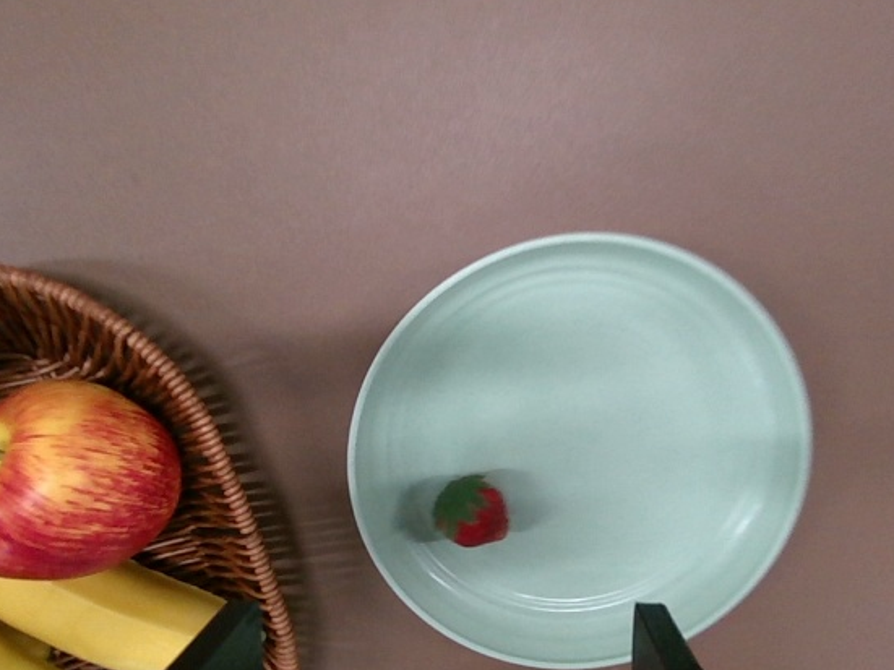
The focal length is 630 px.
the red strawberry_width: 3.1 cm
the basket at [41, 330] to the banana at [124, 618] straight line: 12.2 cm
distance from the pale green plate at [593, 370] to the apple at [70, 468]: 20.4 cm
